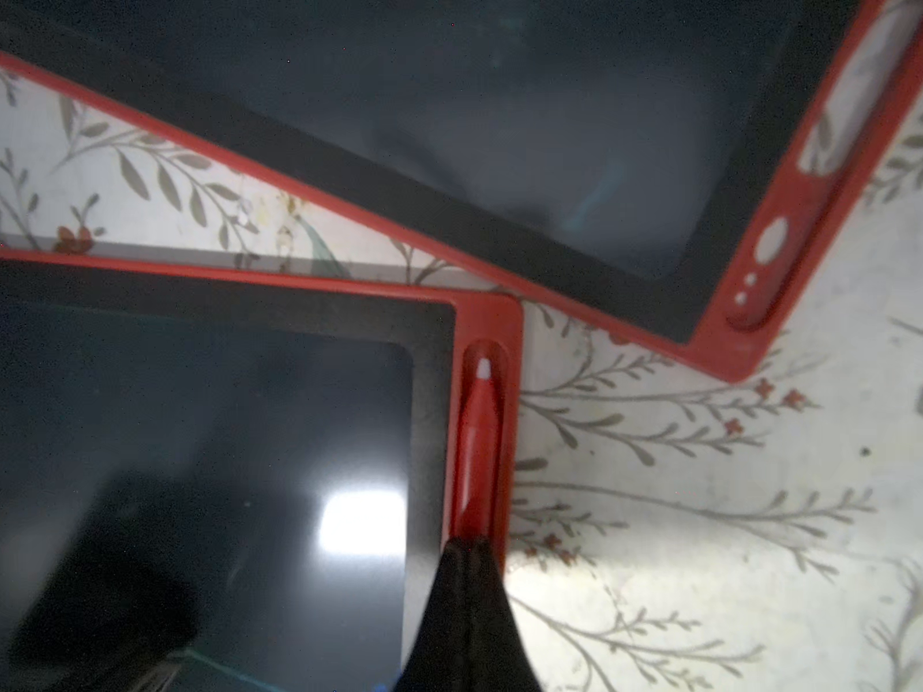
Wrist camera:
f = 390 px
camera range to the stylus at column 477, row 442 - 9 centimetres
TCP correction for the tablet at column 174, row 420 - left: 8 centimetres, up: 3 centimetres
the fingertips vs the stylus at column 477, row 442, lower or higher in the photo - lower
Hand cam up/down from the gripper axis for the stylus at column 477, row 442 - up
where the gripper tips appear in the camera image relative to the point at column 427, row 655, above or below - above
